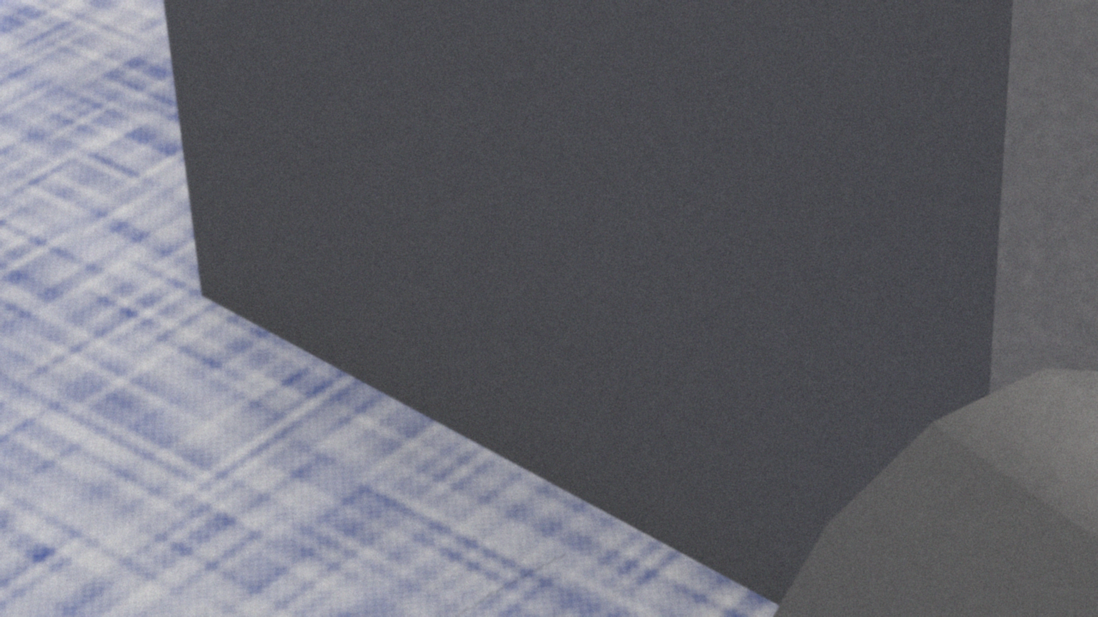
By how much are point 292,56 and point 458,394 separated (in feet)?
0.313

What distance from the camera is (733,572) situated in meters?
0.682

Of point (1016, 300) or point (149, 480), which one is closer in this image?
point (1016, 300)

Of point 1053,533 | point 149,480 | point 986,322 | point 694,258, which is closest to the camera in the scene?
point 1053,533

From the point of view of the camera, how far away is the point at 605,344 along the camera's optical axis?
677 mm

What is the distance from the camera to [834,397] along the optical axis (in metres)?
0.629

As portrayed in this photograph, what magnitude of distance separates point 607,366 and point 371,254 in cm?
8.0

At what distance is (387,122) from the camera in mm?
697

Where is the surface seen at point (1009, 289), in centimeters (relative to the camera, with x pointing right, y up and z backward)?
(9.4, 0.4, -58.4)

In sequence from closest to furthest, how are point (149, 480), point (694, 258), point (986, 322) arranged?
point (986, 322) → point (694, 258) → point (149, 480)

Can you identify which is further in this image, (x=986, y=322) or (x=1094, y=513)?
(x=986, y=322)

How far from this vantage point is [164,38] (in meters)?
0.916

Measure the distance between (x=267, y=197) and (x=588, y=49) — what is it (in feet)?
0.475

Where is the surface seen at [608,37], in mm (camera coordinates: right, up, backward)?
(13, 60, -627)

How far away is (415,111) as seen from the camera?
687 mm

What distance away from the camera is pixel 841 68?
58.2cm

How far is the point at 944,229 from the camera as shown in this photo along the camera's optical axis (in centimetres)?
58.2

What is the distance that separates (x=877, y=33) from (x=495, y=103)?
0.123 m

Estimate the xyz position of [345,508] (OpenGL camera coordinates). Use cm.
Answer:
(-5.1, -5.0, -71.3)

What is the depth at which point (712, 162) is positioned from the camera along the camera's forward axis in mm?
622

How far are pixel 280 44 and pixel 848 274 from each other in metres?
0.178

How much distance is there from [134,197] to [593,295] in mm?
214
